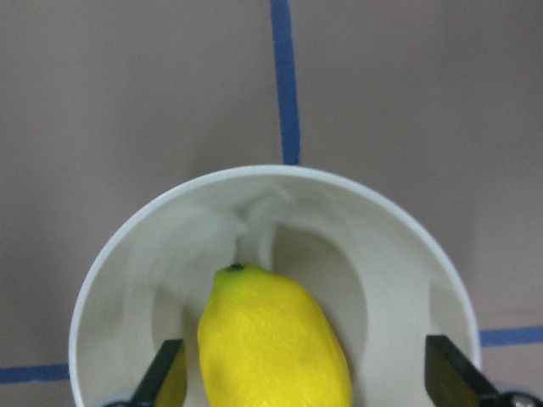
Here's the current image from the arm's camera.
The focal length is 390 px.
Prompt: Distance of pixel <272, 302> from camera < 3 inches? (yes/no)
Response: no

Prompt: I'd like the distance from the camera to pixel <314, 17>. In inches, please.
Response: about 7.6 inches

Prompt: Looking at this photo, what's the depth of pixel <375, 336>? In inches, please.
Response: about 8.2 inches

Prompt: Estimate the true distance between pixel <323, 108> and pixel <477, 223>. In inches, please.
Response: about 3.9 inches

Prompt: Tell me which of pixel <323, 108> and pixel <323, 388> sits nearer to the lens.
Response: pixel <323, 388>

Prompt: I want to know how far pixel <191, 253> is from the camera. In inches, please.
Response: about 7.5 inches

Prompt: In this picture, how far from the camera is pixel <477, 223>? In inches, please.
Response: about 8.0 inches

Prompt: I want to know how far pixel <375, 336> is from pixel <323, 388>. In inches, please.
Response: about 2.5 inches

